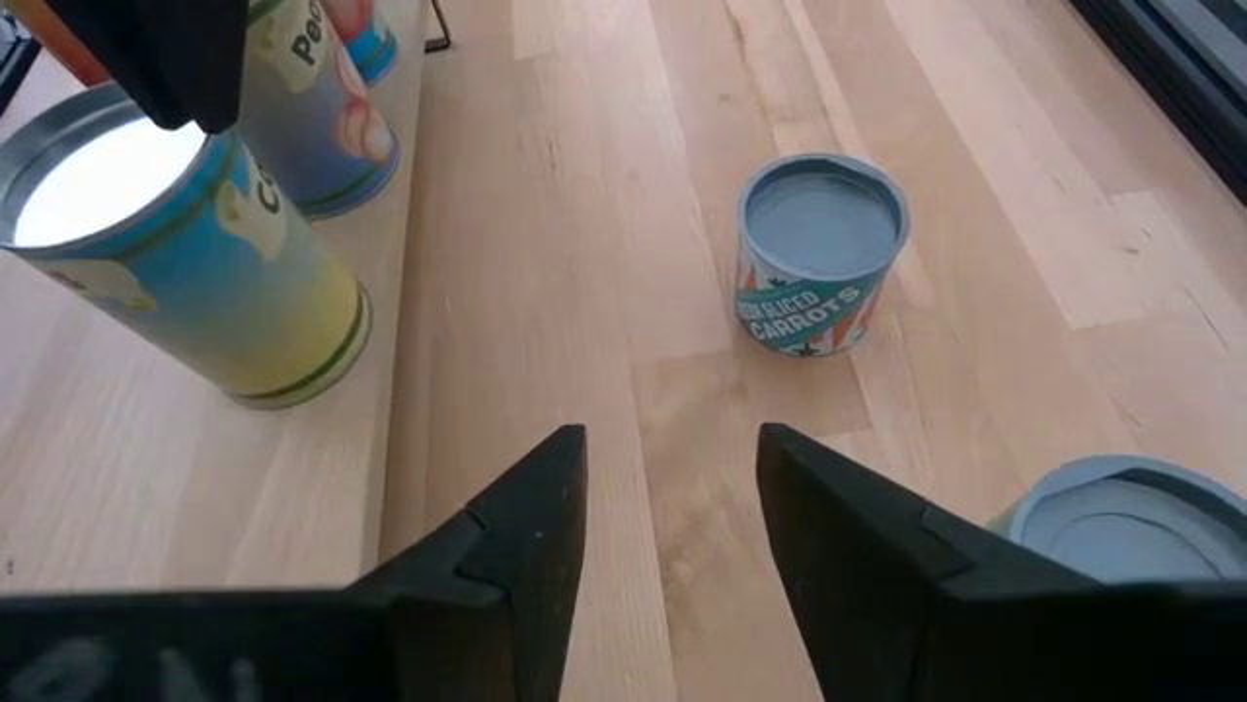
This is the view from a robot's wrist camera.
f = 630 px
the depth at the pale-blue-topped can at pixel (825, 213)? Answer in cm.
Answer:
Around 25.4 cm.
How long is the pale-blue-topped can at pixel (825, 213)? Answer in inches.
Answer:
Around 3.3 in, longest side.
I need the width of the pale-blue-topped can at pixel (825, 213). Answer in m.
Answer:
I'd put it at 0.058 m.
